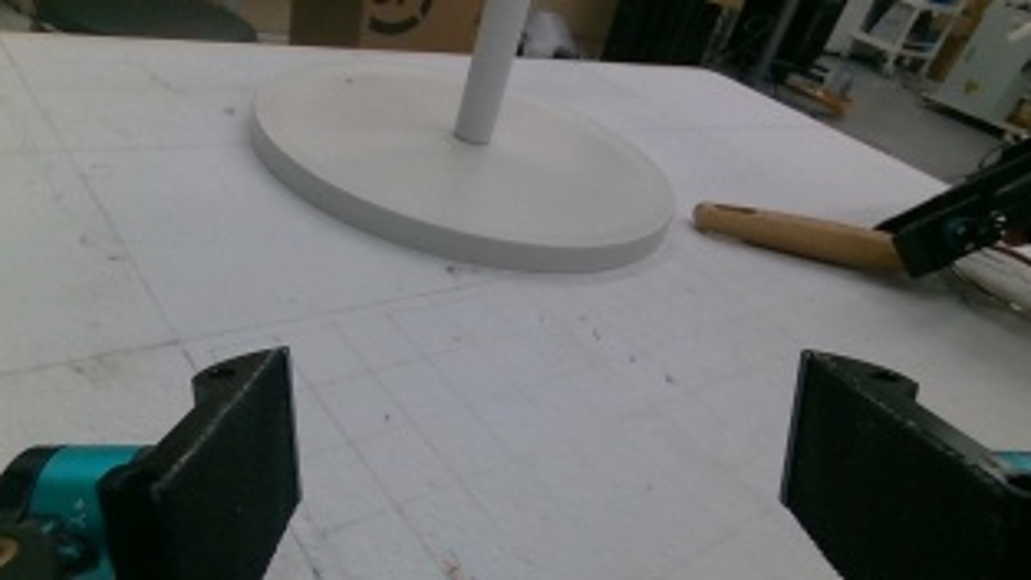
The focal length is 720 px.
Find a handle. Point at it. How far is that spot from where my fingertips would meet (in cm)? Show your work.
Where the fingertips would meet: at (535, 410), depth ≈ 11.4 cm
Handle: at (821, 238), depth ≈ 36.5 cm
Forward = object depth - fingertip depth = 36.5 - 11.4 = 25.1 cm
Right of the fingertips ≈ 16.8 cm
Down from the fingertips ≈ -7.1 cm
Distance = √(forward² + right² + down²) = √(25.1² + 16.8² + (-7.1)²) = 31.0 cm
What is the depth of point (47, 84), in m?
0.322
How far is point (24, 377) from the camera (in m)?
0.181
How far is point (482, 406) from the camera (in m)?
0.216
